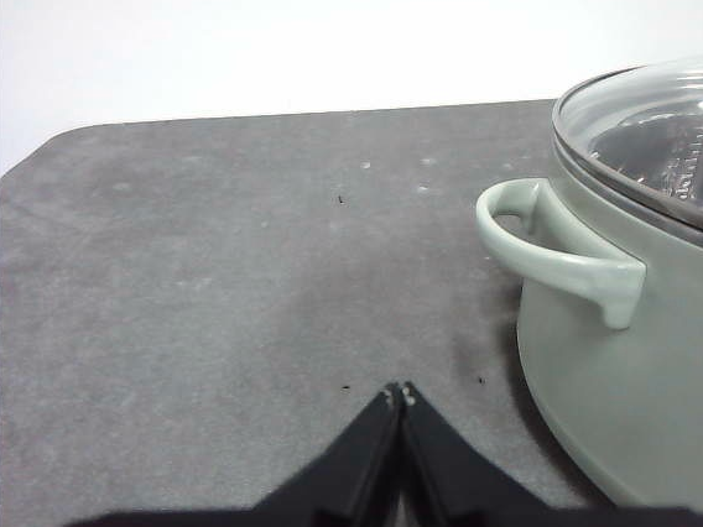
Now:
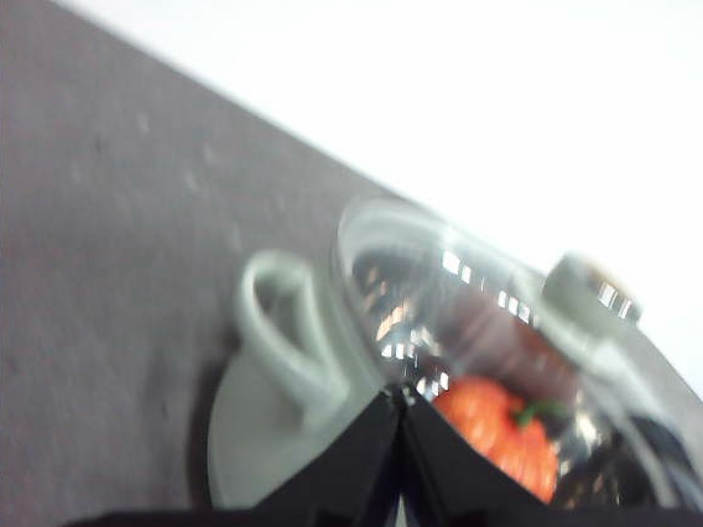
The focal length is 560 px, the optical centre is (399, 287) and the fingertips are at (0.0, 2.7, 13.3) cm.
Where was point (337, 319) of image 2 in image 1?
[600, 201]
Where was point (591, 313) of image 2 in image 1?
out of view
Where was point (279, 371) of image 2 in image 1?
[551, 272]
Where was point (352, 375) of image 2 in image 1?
[643, 247]
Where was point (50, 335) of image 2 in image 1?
[363, 353]
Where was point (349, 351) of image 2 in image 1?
[631, 223]
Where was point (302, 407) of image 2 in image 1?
[597, 301]
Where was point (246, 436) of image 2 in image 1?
[562, 367]
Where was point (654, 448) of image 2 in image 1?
out of view
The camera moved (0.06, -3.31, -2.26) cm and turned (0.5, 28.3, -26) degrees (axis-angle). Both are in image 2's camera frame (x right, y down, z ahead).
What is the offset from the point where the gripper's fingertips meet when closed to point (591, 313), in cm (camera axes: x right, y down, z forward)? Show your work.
Same point in image 1: out of view, so can't triangulate
Depth by eye ≈ 27.8 cm
Right of the camera = (x - centre x) * depth / focal length = (591 - 399) * 27.8 / 560 = 9.5 cm
Down from the camera = (y - centre y) * depth / focal length = (313 - 287) * 27.8 / 560 = 1.3 cm
From the fingertips = (right, down, depth) - fingertips = (9.5, 1.3, 27.8) - (0.0, 2.7, 13.3) = (9.5, -1.4, 14.5) cm
Would the fingertips close on that exact spot? no
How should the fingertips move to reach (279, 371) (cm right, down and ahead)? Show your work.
Same point in image 1: (551, 272)
Lens distortion: small
Without the rotation = (551, 272) rotated by (-0.5, -28.3, 26) degrees = (268, 282)
Shift in y = 282 - 371 = -89 px
Pixels from centre = 282 - 287 = -5 px
Depth = (focal length * move down - pixels from centre * move ahead) / shift = (560 * (-3.31) - (-5) * (-2.26)) / (-89) = (-1853.6 - 11.3) / (-89) = -1864.9 / (-89) = 21.0 cm
Right of the camera = (x - centre x) * depth / focal length = (279 - 399) * 21.0 / 560 = -4.5 cm
Down from the camera = (y - centre y) * depth / focal length = (371 - 287) * 21.0 / 560 = 3.1 cm
From the fingertips = (right, down, depth) - fingertips = (-4.5, 3.1, 21.0) - (0.0, 2.7, 13.3) = (-4.5, 0.4, 7.7) cm
Would the fingertips close on that exact spot? no
